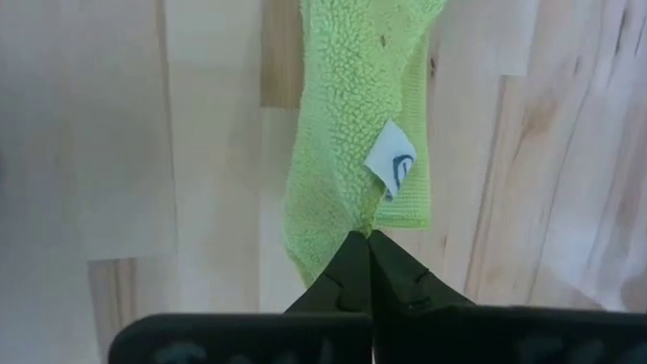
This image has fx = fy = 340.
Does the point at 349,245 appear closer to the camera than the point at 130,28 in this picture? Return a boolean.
True
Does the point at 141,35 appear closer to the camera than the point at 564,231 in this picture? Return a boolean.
True
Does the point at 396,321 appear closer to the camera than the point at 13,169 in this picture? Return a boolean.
True
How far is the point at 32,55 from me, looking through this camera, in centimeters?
14.7 centimetres
